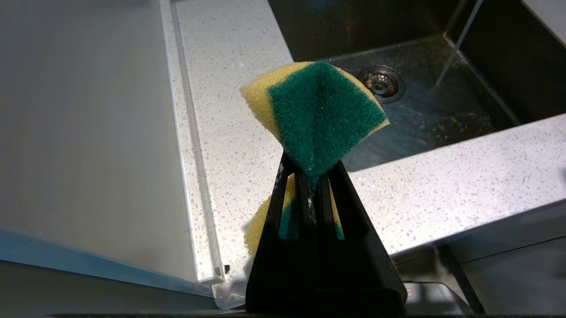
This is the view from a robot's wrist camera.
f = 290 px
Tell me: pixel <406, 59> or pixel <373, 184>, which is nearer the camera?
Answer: pixel <373, 184>
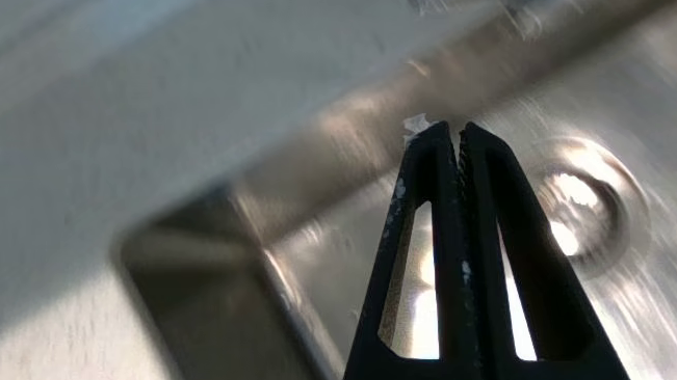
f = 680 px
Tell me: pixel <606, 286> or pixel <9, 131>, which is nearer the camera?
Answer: pixel <9, 131>
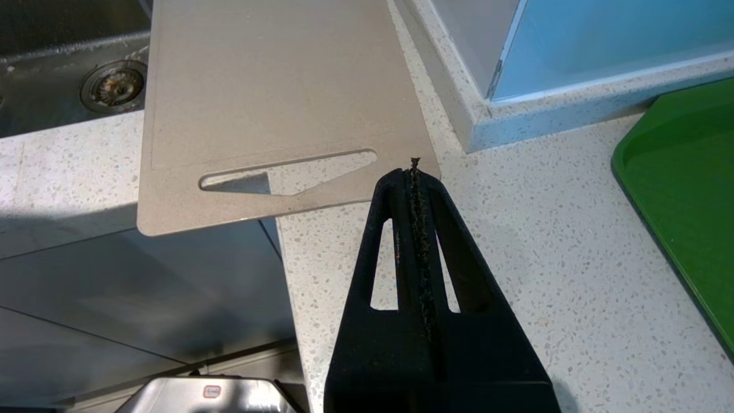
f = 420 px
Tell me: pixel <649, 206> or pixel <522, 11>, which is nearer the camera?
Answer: pixel <522, 11>
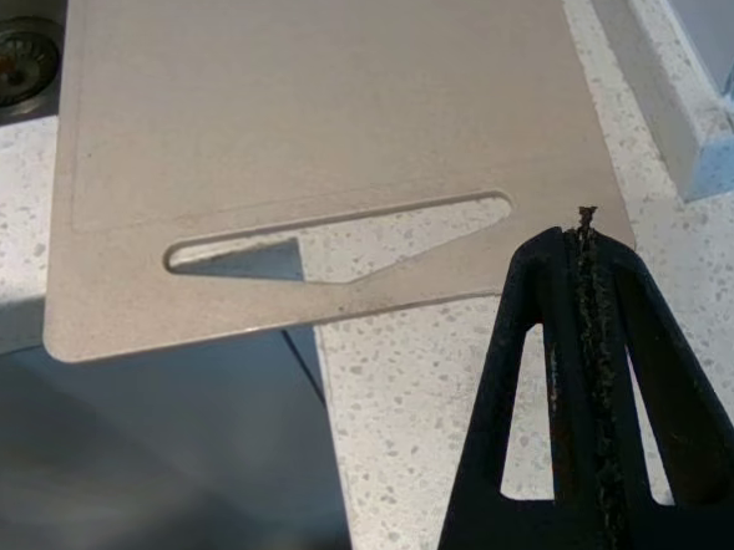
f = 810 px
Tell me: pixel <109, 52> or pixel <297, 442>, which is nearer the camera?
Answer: pixel <109, 52>
